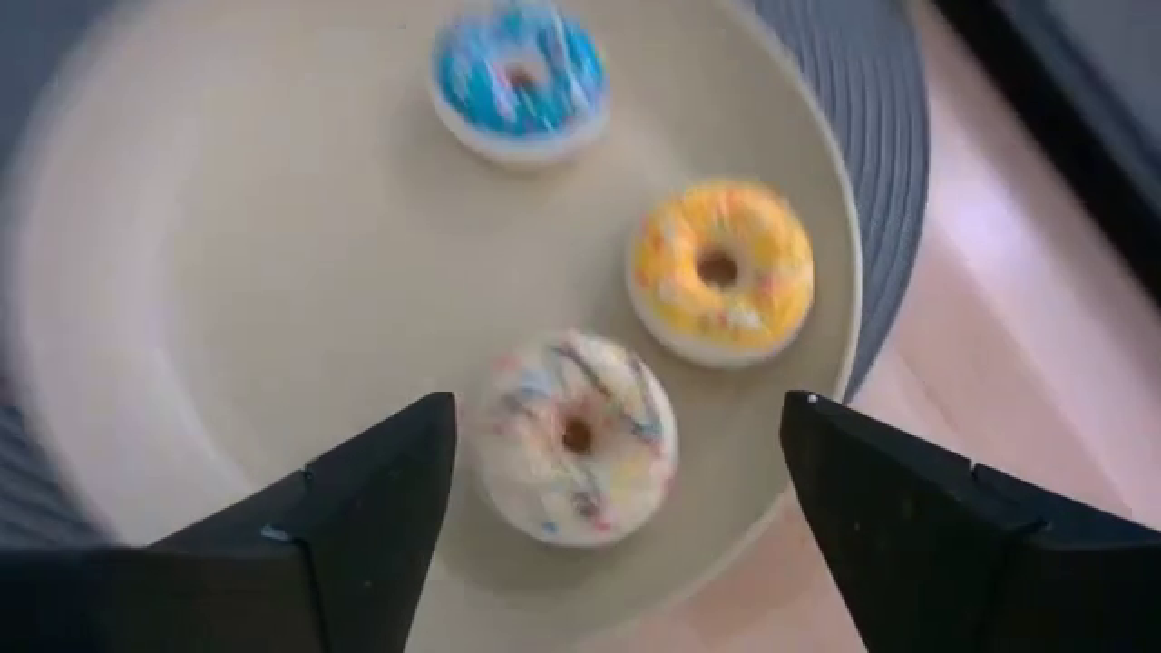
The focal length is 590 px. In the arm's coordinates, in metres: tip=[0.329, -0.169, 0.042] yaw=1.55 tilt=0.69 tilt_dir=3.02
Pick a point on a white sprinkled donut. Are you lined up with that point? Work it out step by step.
White sprinkled donut: at (572, 432)
Spot straight below the gripper: (611, 444)
Gap right in the image ~ -0.009 m
Gap up in the image ~ 0.003 m
Image right, in the arm's axes = (cos(yaw), sin(yaw)) = (cos(1.55), sin(1.55)) = (0.021, 1.000)
Image up, in the arm's axes = (-sin(yaw), cos(yaw)) = (-1.000, 0.021)
Move = gap right * image right + gap up * image up = -0.009 * (0.021, 1.000) + 0.003 * (-1.000, 0.021) = (-0.003, -0.009) m
New position = tip + move = (0.329, -0.169) + (-0.003, -0.009) = (0.326, -0.178) m
Distance to move = sqrt((-0.003)**2 + (-0.009)**2) = 0.009 m
Lined up (within 0.02 m)? 0.009 < 0.02, so yes
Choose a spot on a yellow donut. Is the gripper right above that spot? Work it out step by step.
Yellow donut: at (721, 271)
Spot straight below the gripper: (611, 444)
Gap right in the image ~ 0.030 m
Gap up in the image ~ 0.047 m
Image right, in the arm's axes = (cos(yaw), sin(yaw)) = (cos(1.55), sin(1.55)) = (0.021, 1.000)
Image up, in the arm's axes = (-sin(yaw), cos(yaw)) = (-1.000, 0.021)
Move = gap right * image right + gap up * image up = 0.030 * (0.021, 1.000) + 0.047 * (-1.000, 0.021) = (-0.046, 0.031) m
New position = tip + move = (0.329, -0.169) + (-0.046, 0.031) = (0.283, -0.138) m
Distance to move = sqrt((-0.046)**2 + 0.031**2) = 0.055 m
Lined up (within 0.02 m)? 0.055 >= 0.02, so no
